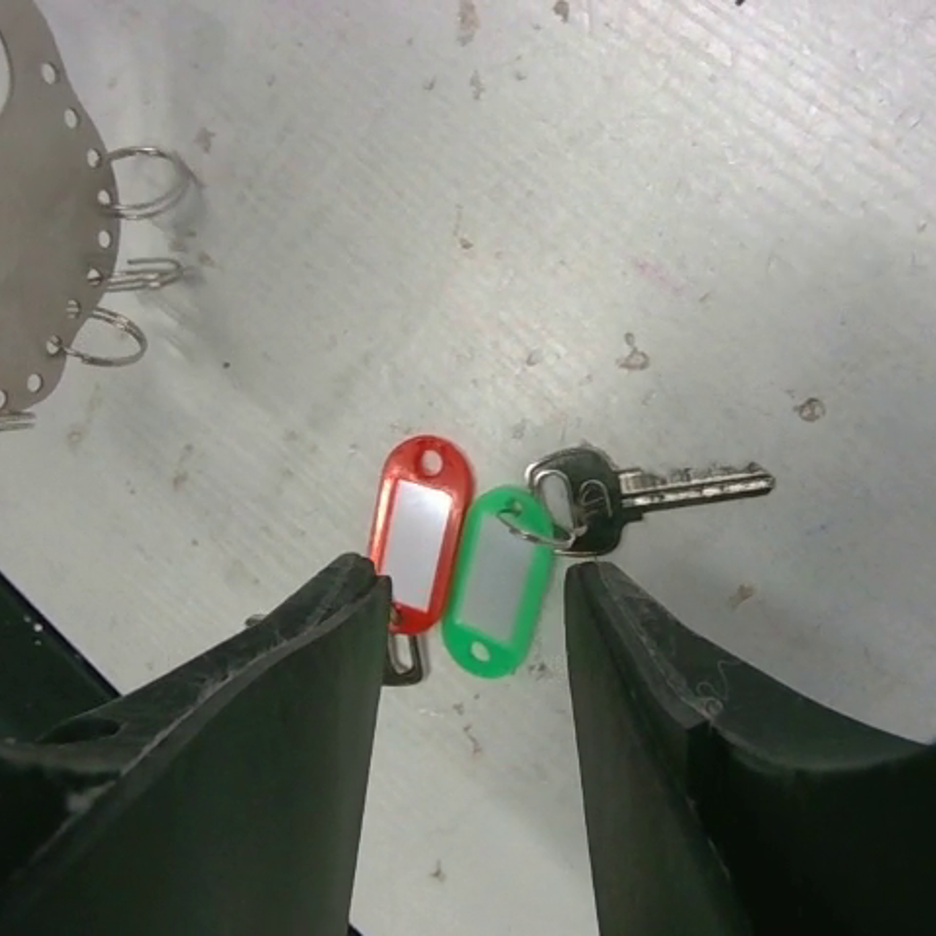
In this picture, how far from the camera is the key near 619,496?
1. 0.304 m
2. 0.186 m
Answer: 2
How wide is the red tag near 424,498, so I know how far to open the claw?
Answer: 0.021 m
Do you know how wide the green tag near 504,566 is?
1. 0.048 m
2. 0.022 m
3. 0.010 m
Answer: 2
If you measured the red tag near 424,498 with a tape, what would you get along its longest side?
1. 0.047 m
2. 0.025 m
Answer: 1
